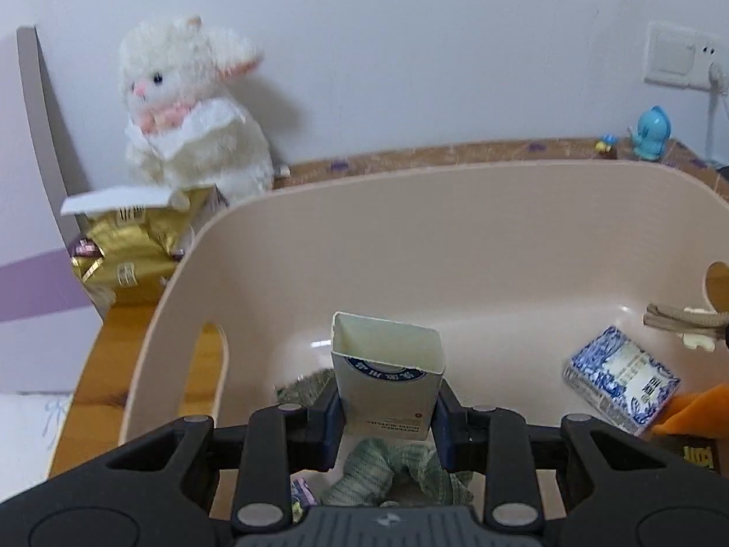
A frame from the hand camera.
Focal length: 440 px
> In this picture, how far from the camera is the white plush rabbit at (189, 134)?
0.351 meters
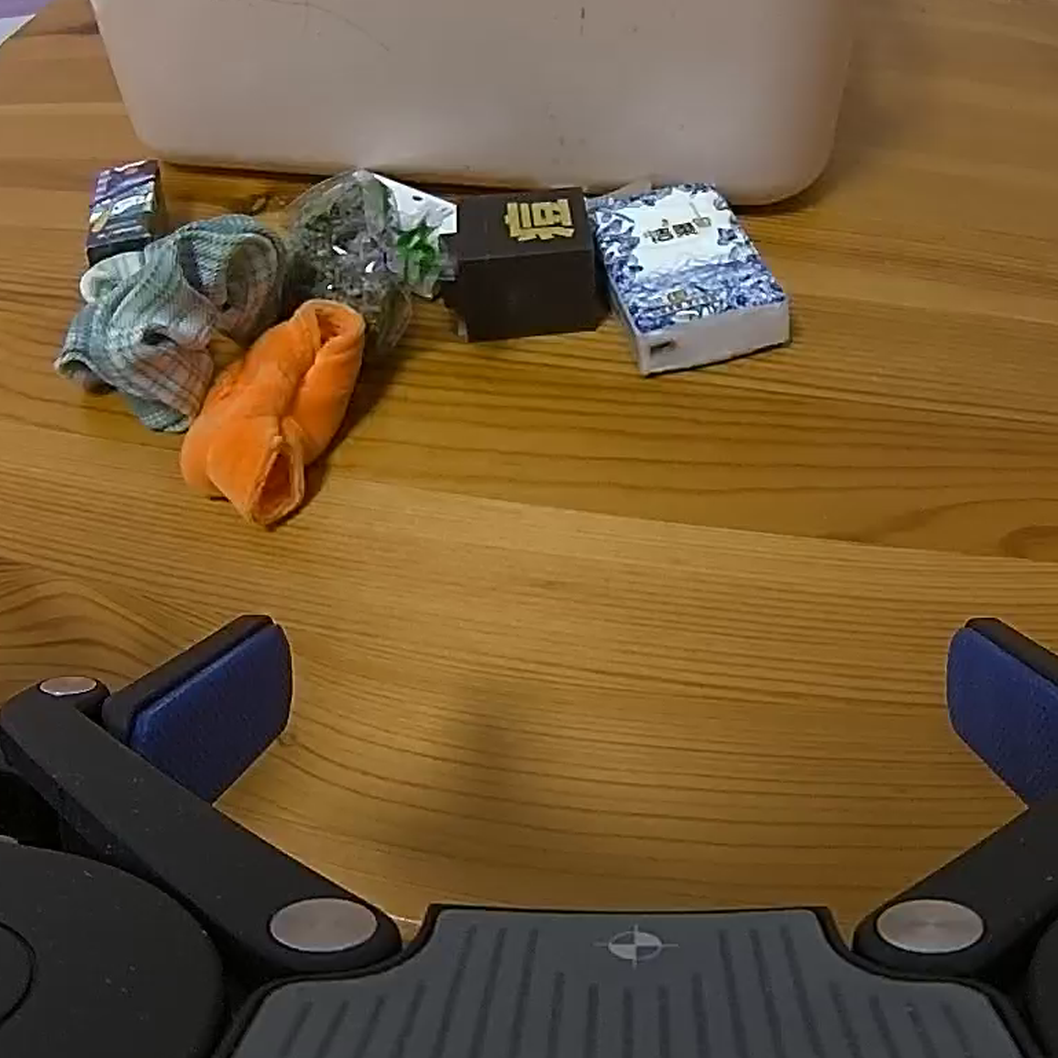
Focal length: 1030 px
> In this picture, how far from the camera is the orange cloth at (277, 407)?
0.261 meters
